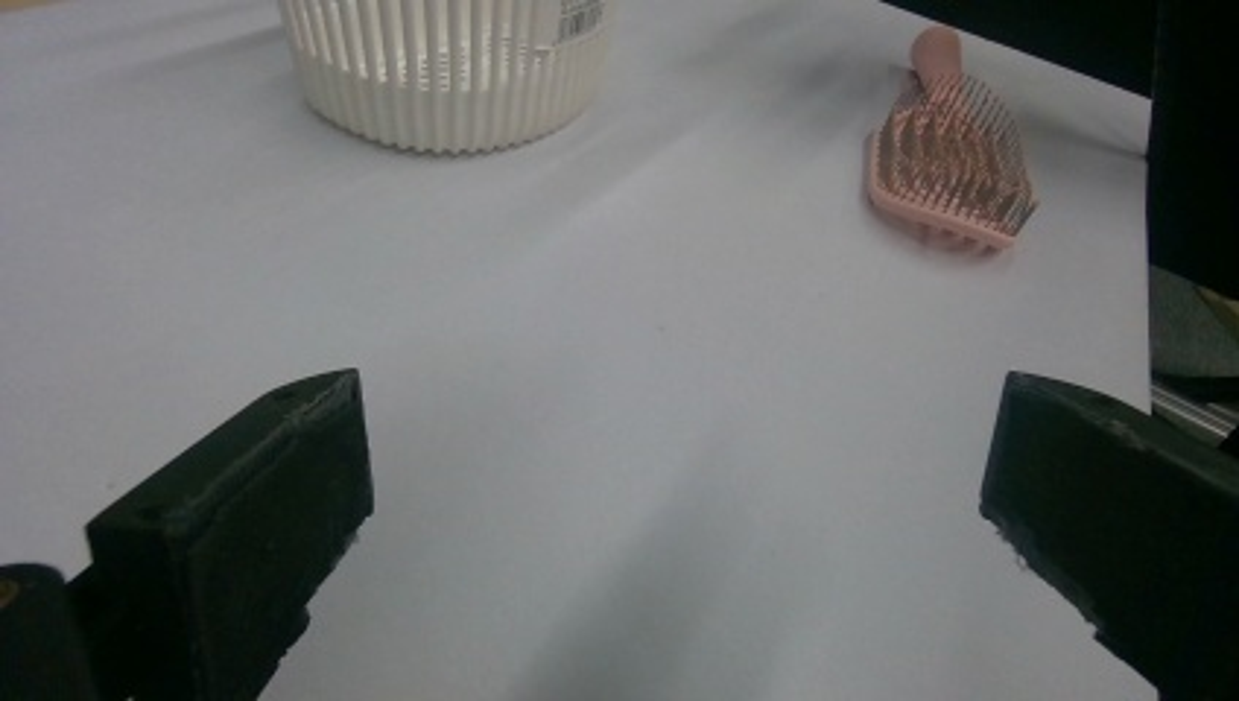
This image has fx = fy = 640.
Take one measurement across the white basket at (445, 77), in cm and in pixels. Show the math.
Real size ≈ 12.6 cm
Opposite edges: (302, 75), (597, 75)
Apparent size = 597 − 302 = 295 px
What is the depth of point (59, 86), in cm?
26.4
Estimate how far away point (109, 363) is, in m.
0.183
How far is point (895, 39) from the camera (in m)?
0.465
